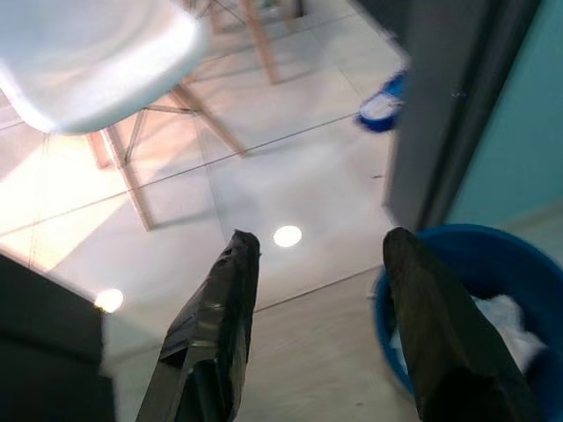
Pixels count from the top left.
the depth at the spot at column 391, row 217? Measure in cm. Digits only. 94.1
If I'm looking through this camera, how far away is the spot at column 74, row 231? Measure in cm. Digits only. 105.1
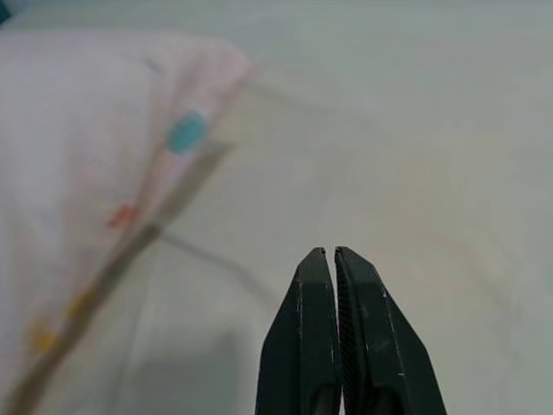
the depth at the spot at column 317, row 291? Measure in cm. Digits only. 8.4
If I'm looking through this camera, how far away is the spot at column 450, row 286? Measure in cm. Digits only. 25.5
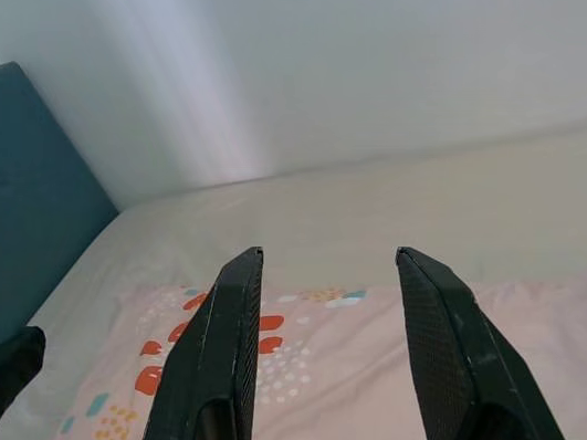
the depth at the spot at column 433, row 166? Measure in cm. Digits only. 85.8
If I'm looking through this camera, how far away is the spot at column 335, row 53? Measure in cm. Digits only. 85.4
